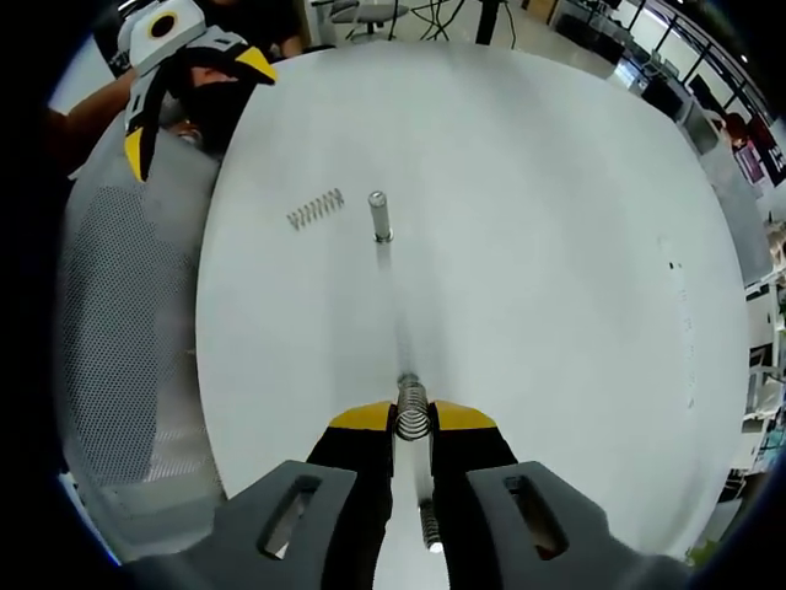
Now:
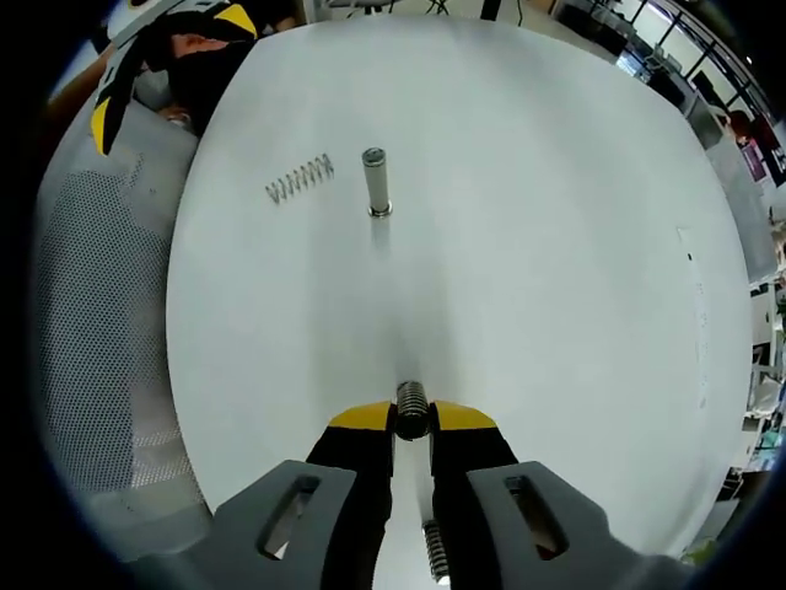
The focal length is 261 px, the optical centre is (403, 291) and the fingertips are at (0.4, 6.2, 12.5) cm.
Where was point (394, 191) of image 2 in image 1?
[396, 220]
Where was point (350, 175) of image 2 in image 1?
[357, 207]
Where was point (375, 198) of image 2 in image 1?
[379, 227]
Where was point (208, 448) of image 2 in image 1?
[230, 441]
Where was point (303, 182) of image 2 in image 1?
[319, 212]
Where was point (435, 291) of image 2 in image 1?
[434, 305]
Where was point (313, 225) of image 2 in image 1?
[328, 249]
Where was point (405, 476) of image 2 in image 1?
[405, 468]
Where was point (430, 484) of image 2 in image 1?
[429, 482]
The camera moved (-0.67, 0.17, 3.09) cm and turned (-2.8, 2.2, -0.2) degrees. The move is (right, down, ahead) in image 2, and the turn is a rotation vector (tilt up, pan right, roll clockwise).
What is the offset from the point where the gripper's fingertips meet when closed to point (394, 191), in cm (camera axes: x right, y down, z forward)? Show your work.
In image 1: (396, 220)
Lens distortion: too large to triangulate
Depth by eye ≈ 17.2 cm
Right of the camera ≈ -0.6 cm
Down from the camera ≈ -7.0 cm
From the fingertips = (right, down, depth) - fingertips = (-0.6, -7.0, 17.2) - (0.4, 6.2, 12.5) = (-1.0, -13.2, 4.7) cm
Between the fingers? no
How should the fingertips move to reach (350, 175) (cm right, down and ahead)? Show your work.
In image 1: (357, 207)
Lens distortion: too large to triangulate
Depth by eye ≈ 17.5 cm
Right of the camera ≈ -3.9 cm
Down from the camera ≈ -8.5 cm
From the fingertips = (right, down, depth) - fingertips = (-3.9, -8.5, 17.5) - (0.4, 6.2, 12.5) = (-4.3, -14.7, 5.0) cm
Between the fingers? no
